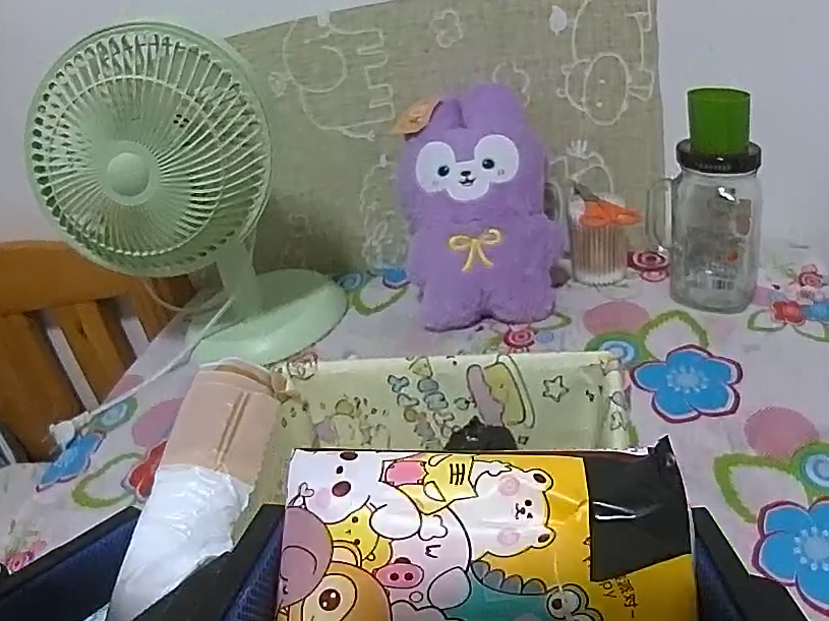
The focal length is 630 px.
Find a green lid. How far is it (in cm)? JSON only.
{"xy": [718, 111], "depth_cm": 43.9}
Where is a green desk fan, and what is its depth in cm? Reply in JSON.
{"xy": [146, 129], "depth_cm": 38.4}
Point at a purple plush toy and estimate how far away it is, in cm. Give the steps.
Location: (486, 244)
Edges: (407, 217), (543, 198)
Size in the image = √((543 − 407)² + (217 − 198)²) = 137 px
Physical size ≈ 12.1 cm
Distance from the camera = focal length × physical size ÷ size in the image = 630 × 12.1 ÷ 137 = 55.6 cm
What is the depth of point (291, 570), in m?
0.100
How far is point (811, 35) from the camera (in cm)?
50.0
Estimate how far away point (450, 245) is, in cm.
52.8
